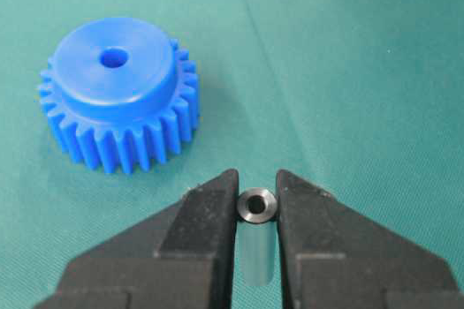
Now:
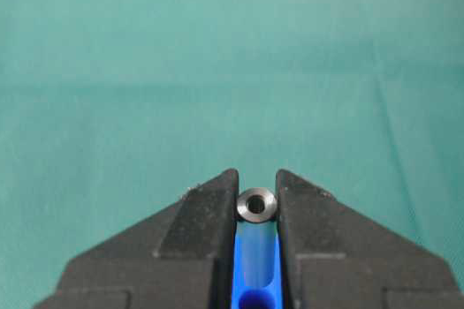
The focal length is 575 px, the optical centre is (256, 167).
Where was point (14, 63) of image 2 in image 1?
out of view
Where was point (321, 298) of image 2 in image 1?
on the gripper
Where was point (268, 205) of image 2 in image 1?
moved
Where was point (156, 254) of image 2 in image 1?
on the gripper
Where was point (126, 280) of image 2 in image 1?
on the gripper
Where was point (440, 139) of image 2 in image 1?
out of view
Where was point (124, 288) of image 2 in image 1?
on the gripper
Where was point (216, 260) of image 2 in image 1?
on the gripper
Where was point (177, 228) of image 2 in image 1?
on the gripper
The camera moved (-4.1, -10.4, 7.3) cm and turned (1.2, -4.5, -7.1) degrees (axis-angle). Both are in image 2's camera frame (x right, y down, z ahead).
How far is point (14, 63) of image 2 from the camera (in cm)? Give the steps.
Match in image 1: out of view, so can't triangulate
Estimated depth: about 33.5 cm
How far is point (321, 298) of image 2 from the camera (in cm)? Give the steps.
Match in image 1: it moves with the camera, so can't triangulate
Estimated depth: about 8.8 cm
